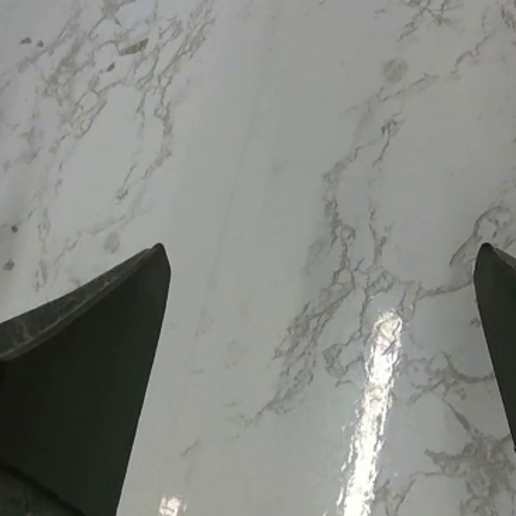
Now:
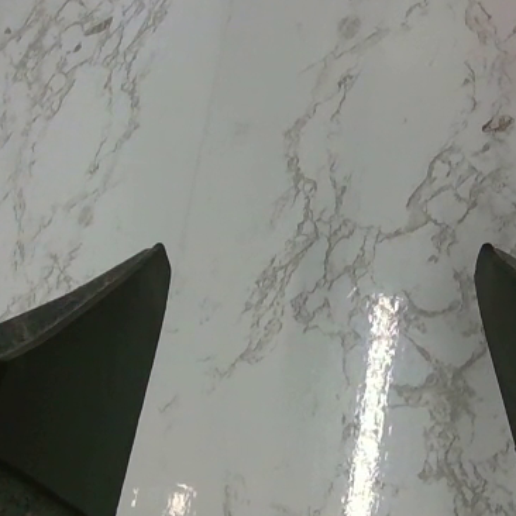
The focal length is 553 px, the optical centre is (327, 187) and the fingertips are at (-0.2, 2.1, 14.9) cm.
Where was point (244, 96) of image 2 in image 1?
[282, 133]
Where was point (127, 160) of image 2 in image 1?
[157, 188]
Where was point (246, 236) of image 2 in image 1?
[279, 280]
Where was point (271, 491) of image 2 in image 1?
out of view
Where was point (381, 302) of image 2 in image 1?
[419, 362]
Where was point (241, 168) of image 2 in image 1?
[276, 208]
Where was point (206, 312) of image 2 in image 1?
[233, 355]
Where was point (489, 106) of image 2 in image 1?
out of view
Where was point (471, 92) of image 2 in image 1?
out of view
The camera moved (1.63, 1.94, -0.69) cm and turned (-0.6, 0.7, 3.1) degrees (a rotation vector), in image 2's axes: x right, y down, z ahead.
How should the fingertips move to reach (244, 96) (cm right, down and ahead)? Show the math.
In image 1: (282, 133)
Lens distortion: small
Without the rotation = (282, 133) rotated by (0.6, -0.7, -3.1) degrees = (272, 130)
Parallax in y = 130 − 96 = 34 px
Pixels from centre = 130 − 187 = -57 px
Depth = (focal length × move down − pixels from centre × move ahead) ÷ parallax = (553 × 1.94 − (-57) × (-0.69)) ÷ 34 = (1072.82 − 39.33) ÷ 34 = 1033.49 ÷ 34 = 30.4 cm
Right of the camera = (x − centre x) × depth ÷ focal length = (244 − 327) × 30.4 ÷ 553 = -4.6 cm
Down from the camera = (y − centre y) × depth ÷ focal length = (96 − 187) × 30.4 ÷ 553 = -5.0 cm
From the fingertips = (right, down, depth) − fingertips = (-4.6, -5.0, 30.4) − (-0.2, 2.1, 14.9) = (-4.4, -7.1, 15.5) cm
Would the fingertips close on that exact spot? no
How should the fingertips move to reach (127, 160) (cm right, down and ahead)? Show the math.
In image 1: (157, 188)
Lens distortion: small
Without the rotation = (157, 188) rotated by (0.6, -0.7, -3.1) degrees = (150, 192)
Parallax in y = 192 − 160 = 32 px
Pixels from centre = 192 − 187 = 5 px
Depth = (focal length × move down − pixels from centre × move ahead) ÷ parallax = (553 × 1.94 − 5 × (-0.69)) ÷ 32 = (1072.82 − (-3.45)) ÷ 32 = 1076.27 ÷ 32 = 33.6 cm
Right of the camera = (x − centre x) × depth ÷ focal length = (127 − 327) × 33.6 ÷ 553 = -12.2 cm
Down from the camera = (y − centre y) × depth ÷ focal length = (160 − 187) × 33.6 ÷ 553 = -1.6 cm
From the fingertips = (right, down, depth) − fingertips = (-12.2, -1.6, 33.6) − (-0.2, 2.1, 14.9) = (-12.0, -3.7, 18.7) cm
Would the fingertips close on that exact spot? no
